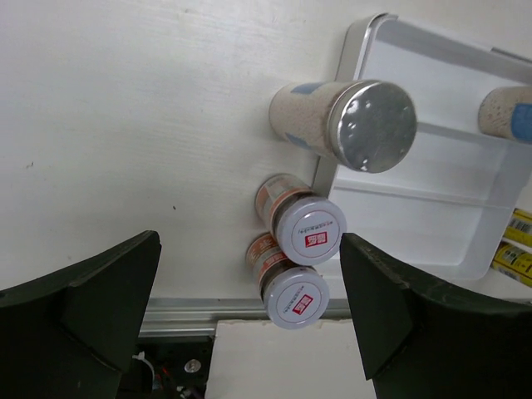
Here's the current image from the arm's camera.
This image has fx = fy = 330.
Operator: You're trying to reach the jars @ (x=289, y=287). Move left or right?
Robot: Right.
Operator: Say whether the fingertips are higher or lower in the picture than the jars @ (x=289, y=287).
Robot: Higher.
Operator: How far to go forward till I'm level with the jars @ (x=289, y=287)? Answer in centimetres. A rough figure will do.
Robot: ~5 cm.
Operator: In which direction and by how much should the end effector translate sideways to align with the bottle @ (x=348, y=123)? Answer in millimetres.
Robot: 59 mm right.
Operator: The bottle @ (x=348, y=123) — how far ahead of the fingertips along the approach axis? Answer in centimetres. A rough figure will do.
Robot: ~8 cm.
